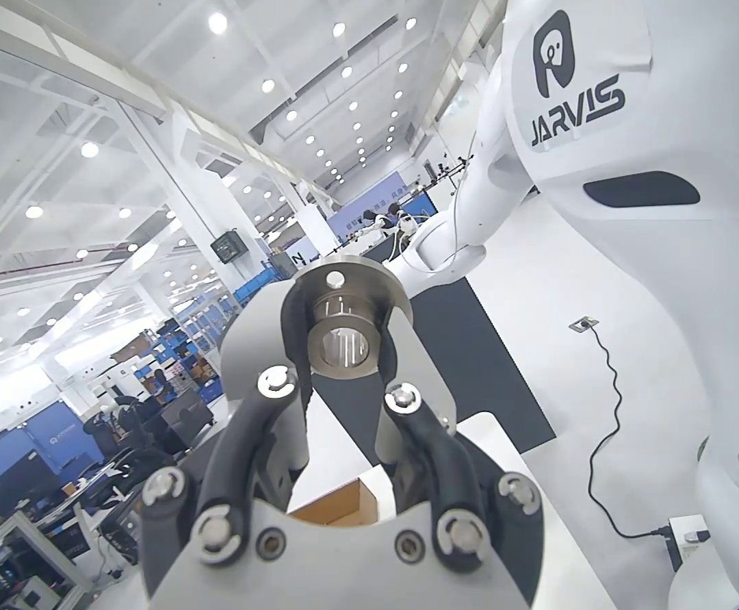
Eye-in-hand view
I'd like the distance from the camera to the flanged metal hub located at 345,350. Answer: 0.12 m
How far would I have to move to get from the flanged metal hub located at 345,350 to the surface at 45,291 in a straight line? Answer: 8.04 m
Can you tell how far the surface at 136,591 is from the camera? Answer: 1.93 m
Quick one: depth of the surface at 57,279? Answer: 5.41 m
Say the depth of the surface at 336,189. Answer: 7.32 m
How far off is the surface at 570,335 from whoever took this picture? Answer: 1.97 m
